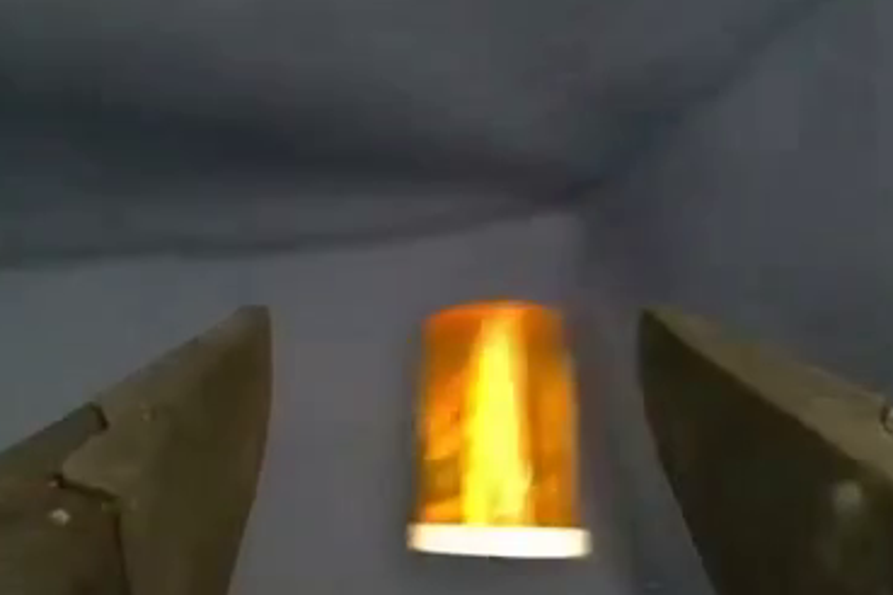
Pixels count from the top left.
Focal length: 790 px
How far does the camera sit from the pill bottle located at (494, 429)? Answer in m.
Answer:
about 0.227 m
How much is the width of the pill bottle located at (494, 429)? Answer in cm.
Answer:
about 4.9 cm
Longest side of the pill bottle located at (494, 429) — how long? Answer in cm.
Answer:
about 7.3 cm
